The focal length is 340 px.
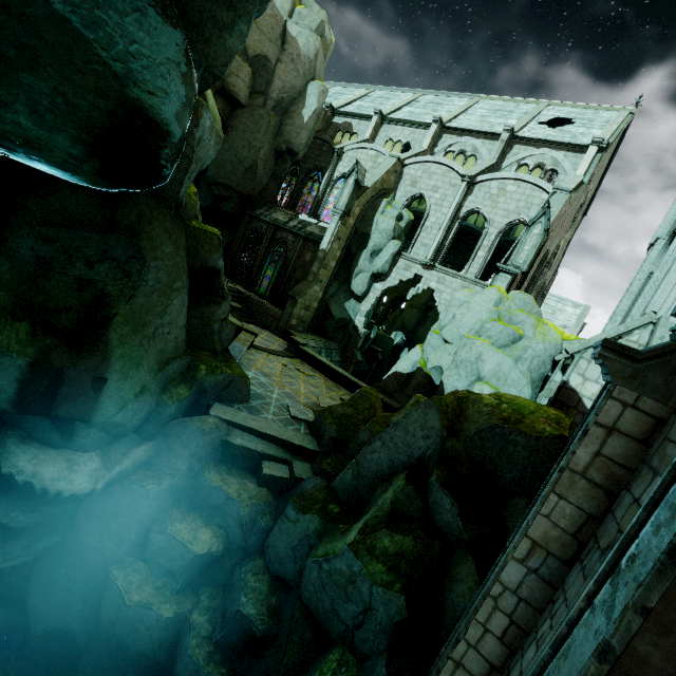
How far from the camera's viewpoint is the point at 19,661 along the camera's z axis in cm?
918

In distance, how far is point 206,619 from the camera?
7.60 metres

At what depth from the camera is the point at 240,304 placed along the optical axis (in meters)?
24.7

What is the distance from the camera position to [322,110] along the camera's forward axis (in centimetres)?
2817

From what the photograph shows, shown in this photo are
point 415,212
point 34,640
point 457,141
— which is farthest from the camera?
point 415,212

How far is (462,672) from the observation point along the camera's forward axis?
14.6ft

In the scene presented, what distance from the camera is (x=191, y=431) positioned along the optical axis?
903 cm

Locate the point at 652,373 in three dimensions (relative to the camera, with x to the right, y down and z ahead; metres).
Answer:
(3.48, 0.39, 3.74)

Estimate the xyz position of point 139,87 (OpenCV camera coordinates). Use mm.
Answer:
(-3106, -3934, 5301)

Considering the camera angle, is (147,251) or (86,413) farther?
(147,251)

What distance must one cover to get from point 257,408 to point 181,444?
130 inches

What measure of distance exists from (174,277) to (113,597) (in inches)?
303

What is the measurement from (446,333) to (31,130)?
16.8 m

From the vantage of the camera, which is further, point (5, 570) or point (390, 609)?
point (5, 570)

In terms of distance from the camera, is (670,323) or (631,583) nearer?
(631,583)

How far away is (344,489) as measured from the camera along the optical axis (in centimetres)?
825

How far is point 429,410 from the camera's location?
7.63 meters

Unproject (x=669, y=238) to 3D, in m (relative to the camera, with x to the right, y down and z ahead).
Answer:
(11.86, -3.57, 12.10)

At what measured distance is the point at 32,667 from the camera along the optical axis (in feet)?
30.2

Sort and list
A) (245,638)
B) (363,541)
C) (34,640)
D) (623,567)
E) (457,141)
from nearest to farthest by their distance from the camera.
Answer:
(623,567) → (363,541) → (245,638) → (34,640) → (457,141)

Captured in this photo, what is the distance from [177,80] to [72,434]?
24.1 ft

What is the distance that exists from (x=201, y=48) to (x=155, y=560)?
448 inches

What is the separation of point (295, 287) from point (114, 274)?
16.4 m
